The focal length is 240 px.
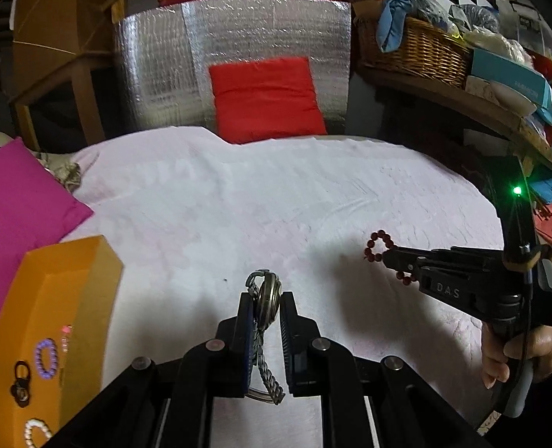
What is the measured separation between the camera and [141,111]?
849 mm

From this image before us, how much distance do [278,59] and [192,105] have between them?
415 mm

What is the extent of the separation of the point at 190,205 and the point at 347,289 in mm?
299

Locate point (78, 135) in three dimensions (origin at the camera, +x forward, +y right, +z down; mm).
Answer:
(647, -766, -369)

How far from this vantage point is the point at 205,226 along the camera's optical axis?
0.356 meters

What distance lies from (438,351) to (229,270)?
0.270 m

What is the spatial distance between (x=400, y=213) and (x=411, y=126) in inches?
35.30

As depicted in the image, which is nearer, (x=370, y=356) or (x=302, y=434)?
(x=302, y=434)

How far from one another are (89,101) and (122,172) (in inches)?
17.61

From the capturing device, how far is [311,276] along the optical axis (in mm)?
278

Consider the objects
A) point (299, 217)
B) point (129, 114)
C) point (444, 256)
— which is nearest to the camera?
point (444, 256)

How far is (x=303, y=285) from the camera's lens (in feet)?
0.882

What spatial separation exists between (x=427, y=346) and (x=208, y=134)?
69.5 cm

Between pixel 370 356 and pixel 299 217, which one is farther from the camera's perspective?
pixel 299 217

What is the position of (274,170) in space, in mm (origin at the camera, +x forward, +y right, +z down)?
(503, -2, -115)

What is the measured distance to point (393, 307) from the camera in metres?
0.237

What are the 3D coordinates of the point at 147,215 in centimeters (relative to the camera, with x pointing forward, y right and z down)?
(39.2, -23.5, -1.9)

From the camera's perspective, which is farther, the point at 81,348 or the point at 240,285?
the point at 240,285

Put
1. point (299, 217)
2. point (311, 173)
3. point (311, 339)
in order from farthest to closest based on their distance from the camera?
point (311, 173), point (299, 217), point (311, 339)

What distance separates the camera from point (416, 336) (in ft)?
0.675

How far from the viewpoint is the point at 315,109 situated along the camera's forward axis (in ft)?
2.739

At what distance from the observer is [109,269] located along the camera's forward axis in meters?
0.245

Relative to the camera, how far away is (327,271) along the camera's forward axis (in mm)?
283
